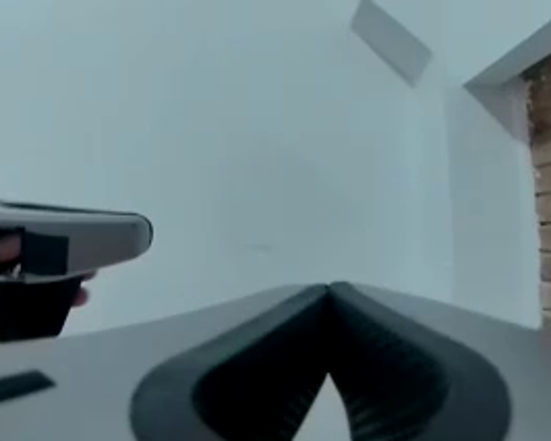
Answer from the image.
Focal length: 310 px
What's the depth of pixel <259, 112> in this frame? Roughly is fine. 0.70 metres
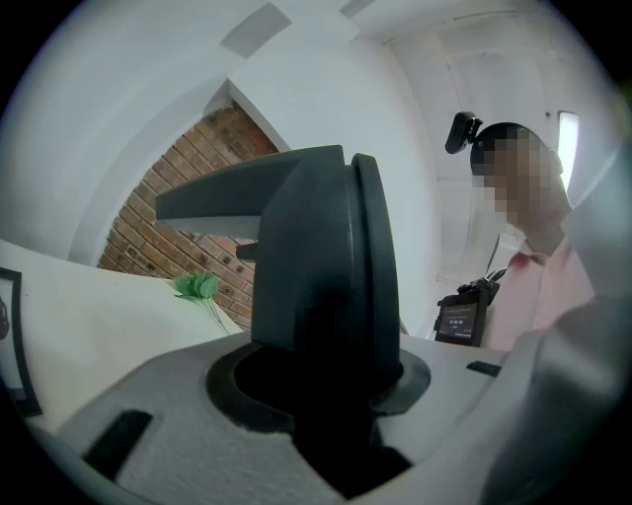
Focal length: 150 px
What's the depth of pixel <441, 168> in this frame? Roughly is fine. 1.44 metres
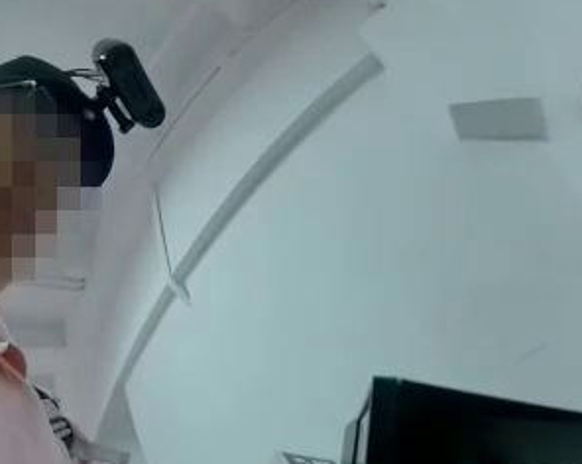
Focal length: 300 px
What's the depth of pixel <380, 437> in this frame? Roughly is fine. 0.07 metres
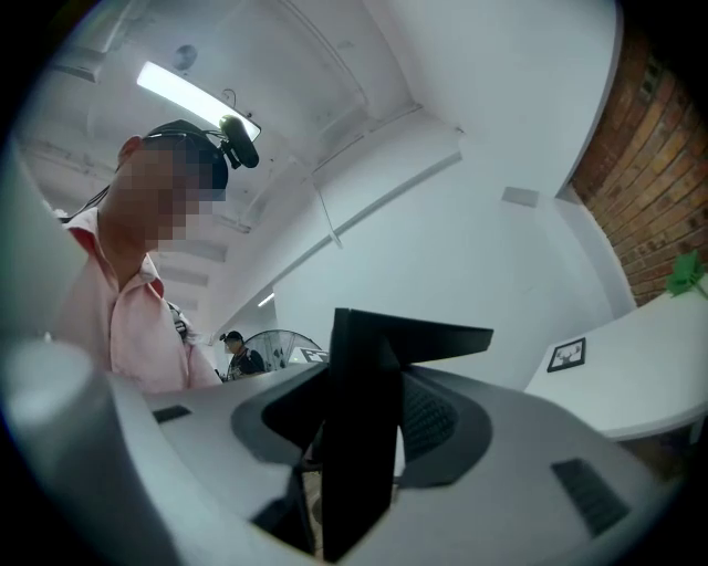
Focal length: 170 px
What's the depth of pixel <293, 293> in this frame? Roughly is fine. 1.62 metres
